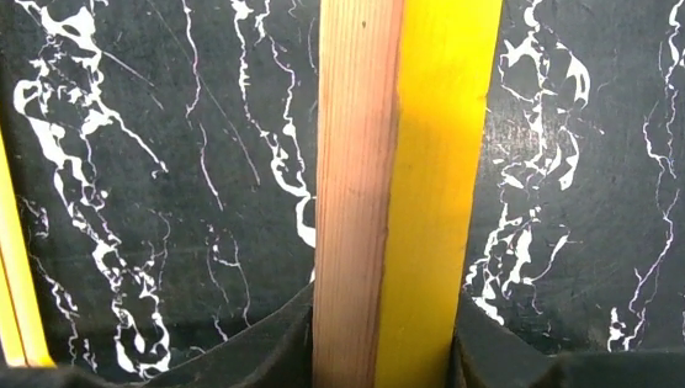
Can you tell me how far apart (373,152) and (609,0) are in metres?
0.261

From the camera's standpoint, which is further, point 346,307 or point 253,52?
point 253,52

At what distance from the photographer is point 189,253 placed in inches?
14.00

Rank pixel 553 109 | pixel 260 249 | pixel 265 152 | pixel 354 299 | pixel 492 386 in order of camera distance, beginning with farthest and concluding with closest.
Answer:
1. pixel 260 249
2. pixel 265 152
3. pixel 553 109
4. pixel 354 299
5. pixel 492 386

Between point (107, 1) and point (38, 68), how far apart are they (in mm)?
57

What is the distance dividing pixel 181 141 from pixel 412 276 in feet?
0.876

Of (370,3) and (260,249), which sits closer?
(370,3)

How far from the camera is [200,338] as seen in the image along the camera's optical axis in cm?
37.9

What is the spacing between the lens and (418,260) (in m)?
0.088

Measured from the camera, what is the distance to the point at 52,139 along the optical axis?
33.7cm

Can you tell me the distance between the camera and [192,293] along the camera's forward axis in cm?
36.7

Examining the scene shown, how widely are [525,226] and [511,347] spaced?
0.258 m

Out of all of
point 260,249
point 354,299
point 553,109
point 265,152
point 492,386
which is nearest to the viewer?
point 492,386

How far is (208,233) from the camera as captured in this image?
0.350 metres

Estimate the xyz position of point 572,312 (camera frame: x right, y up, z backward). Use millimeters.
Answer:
(157, -81, -346)

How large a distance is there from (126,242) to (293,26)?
0.174m

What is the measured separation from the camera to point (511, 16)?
0.939 feet

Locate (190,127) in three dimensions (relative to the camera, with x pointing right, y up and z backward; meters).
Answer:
(-0.087, 0.038, -0.326)

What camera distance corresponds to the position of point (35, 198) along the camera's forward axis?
351 millimetres

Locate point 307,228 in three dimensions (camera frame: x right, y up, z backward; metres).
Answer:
(-0.021, -0.022, -0.342)

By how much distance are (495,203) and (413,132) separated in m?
0.260

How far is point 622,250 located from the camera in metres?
0.327

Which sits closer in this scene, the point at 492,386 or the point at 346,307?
the point at 492,386
